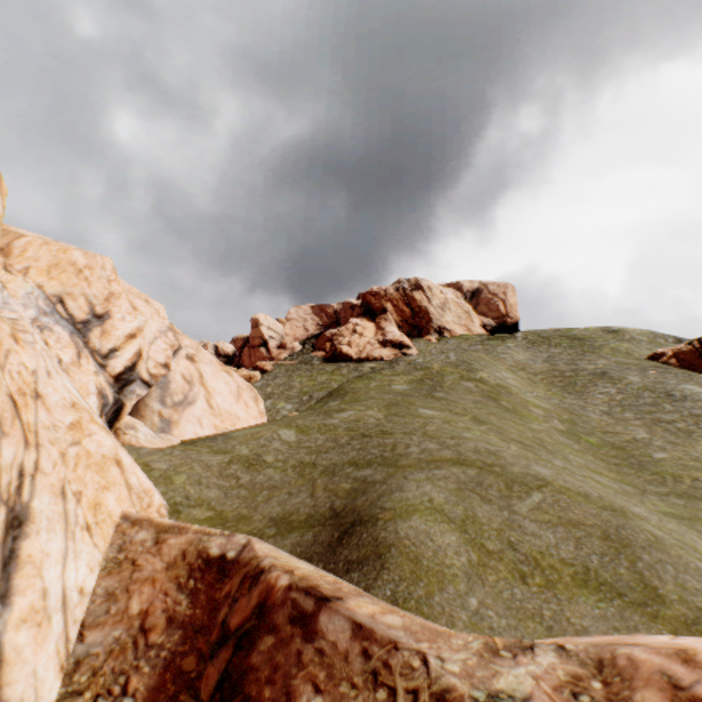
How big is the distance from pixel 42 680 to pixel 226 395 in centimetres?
1946

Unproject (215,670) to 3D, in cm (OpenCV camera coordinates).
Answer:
(-187, 439, 702)

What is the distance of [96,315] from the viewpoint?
17308mm

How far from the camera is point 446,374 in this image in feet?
112

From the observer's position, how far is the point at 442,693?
5549 millimetres

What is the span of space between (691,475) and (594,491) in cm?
1213

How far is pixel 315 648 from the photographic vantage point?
242 inches

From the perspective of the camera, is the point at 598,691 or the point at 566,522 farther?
the point at 566,522

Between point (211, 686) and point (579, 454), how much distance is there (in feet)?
66.4

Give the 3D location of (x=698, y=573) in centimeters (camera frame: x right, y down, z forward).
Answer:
(668, 429, 1002)

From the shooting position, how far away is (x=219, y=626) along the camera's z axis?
25.7 ft

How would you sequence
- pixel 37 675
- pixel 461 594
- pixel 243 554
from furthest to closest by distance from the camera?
pixel 243 554 > pixel 461 594 > pixel 37 675

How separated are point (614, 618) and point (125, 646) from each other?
7.89m

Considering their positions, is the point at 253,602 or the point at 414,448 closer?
the point at 253,602

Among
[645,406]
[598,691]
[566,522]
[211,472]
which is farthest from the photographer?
[645,406]

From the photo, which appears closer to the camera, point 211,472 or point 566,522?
point 566,522

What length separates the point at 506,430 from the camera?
2265 centimetres

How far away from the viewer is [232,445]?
19.2 m

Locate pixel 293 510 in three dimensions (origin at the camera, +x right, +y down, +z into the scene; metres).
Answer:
(-1.50, 4.15, 13.26)

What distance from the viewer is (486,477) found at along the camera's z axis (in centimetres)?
1325

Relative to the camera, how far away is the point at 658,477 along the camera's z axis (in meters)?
21.6

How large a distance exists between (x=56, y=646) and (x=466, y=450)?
11.2 meters

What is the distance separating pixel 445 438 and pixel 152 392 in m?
12.3
